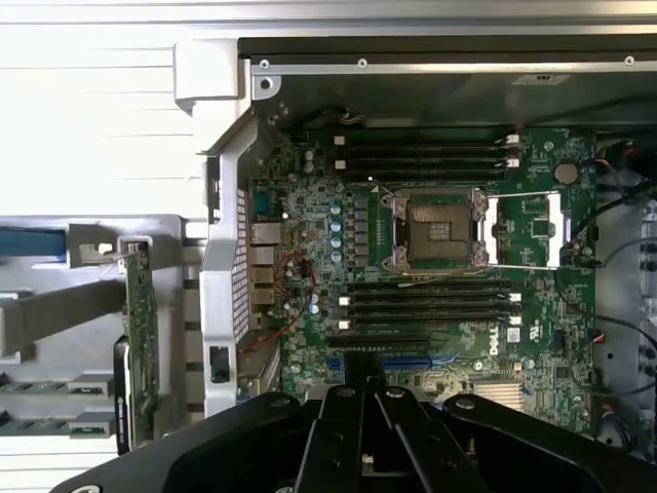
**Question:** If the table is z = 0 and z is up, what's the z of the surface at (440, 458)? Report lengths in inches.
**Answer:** 11.7 inches

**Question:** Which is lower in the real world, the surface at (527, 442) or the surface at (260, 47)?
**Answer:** the surface at (260, 47)

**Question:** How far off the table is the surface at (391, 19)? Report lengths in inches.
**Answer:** 0.0 inches

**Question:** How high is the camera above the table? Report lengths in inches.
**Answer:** 14.8 inches

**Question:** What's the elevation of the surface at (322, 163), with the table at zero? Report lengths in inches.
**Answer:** 0.7 inches

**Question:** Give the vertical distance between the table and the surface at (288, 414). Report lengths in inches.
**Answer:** 10.9 inches

